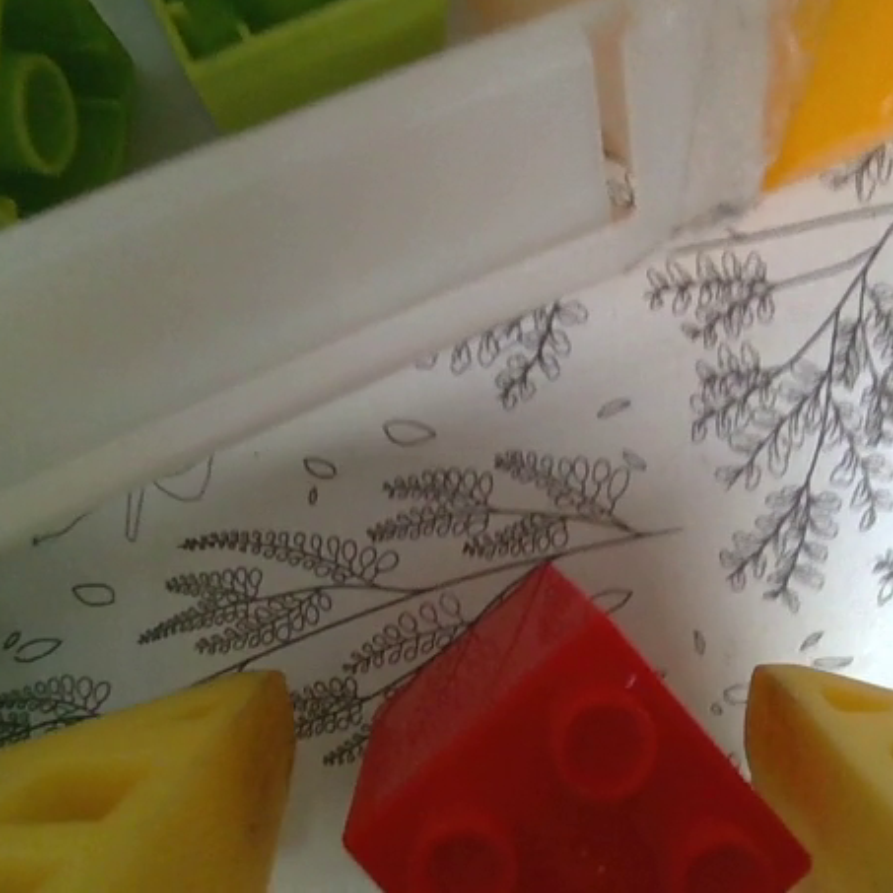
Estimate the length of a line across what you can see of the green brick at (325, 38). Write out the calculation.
Actual size: about 3.3 cm
Endpoints: (170, 38), (444, 38)
Size in the image = 444 - 170 = 274 px
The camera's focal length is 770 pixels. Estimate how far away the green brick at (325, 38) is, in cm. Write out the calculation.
Distance from the camera = focal length * actual size / size in the image = 770 * 3.3 / 274 = 9.3 cm
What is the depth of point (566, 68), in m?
0.068
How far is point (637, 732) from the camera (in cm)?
6.7
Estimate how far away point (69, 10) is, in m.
0.086
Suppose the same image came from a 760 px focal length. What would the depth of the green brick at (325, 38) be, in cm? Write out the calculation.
Distance from the camera = focal length * actual size / size in the image = 760 * 3.3 / 274 = 9.2 cm
